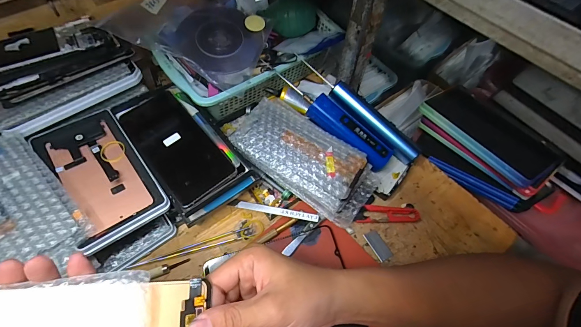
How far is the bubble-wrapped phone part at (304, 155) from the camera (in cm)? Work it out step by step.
Edges: (243, 115), (367, 201)
Real size ≈ 20.5 cm
Size in the image = sqrt((367 - 243)^2 + (201 - 115)^2) = 151 px
Focal length ≈ 290 px
Depth = focal length * real size / size in the image = 290 * 20.5 / 151 = 39.4 cm
